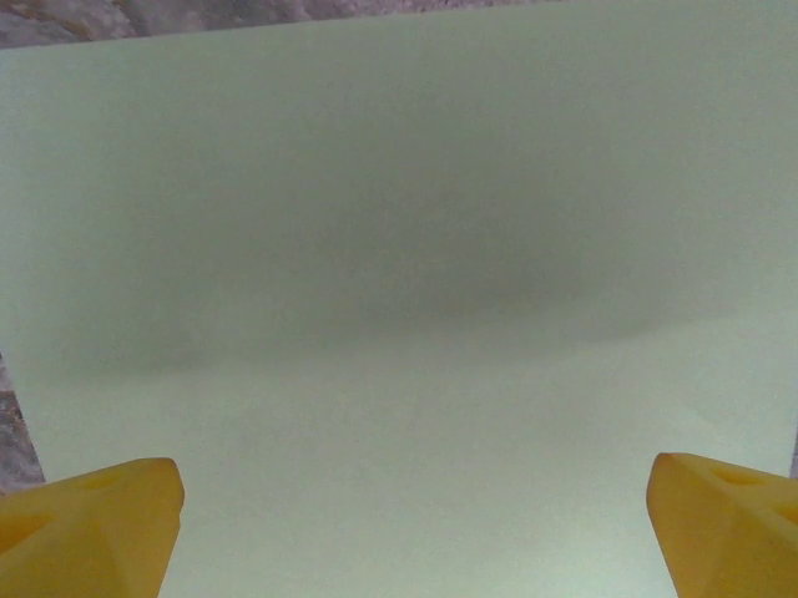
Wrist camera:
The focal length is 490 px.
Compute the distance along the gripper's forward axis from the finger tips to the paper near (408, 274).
0.035 m

